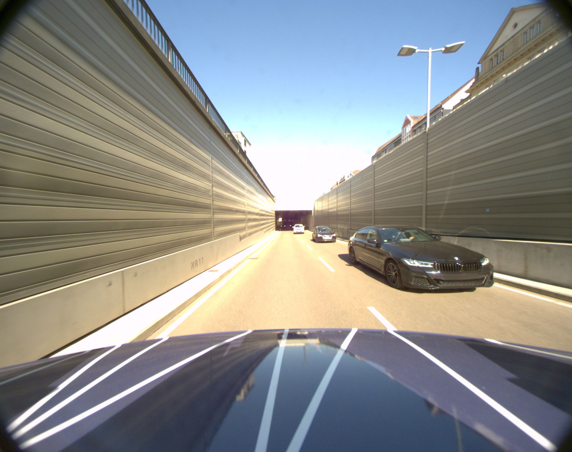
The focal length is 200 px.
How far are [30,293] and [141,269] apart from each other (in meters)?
1.63

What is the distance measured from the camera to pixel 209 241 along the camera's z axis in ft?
23.1

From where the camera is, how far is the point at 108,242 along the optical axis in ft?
10.1

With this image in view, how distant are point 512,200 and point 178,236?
8.39m

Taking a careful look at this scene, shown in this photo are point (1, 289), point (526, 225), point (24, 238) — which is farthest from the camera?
point (526, 225)

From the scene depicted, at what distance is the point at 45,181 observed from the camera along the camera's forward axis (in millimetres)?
2286

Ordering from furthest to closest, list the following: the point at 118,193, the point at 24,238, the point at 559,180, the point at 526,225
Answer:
1. the point at 526,225
2. the point at 559,180
3. the point at 118,193
4. the point at 24,238

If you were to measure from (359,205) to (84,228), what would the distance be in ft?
50.8

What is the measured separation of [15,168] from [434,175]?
33.2 ft

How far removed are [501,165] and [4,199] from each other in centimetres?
903

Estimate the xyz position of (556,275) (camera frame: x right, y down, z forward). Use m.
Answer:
(5.43, 0.95, 4.05)

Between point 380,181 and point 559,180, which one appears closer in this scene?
point 559,180

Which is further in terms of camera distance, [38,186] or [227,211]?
[227,211]

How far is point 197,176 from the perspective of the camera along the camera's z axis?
20.5 ft

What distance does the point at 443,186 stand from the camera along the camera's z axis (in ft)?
23.6

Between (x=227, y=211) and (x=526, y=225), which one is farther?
(x=227, y=211)

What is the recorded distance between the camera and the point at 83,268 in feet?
8.85

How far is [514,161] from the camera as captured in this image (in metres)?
4.93

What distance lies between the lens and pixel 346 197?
63.3 feet

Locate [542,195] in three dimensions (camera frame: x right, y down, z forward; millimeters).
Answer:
(5579, -715, 4396)

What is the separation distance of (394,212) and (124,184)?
1105 cm

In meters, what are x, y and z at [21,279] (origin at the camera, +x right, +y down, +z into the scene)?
(-2.74, 0.52, 2.07)

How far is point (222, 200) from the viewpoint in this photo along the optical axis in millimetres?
8459
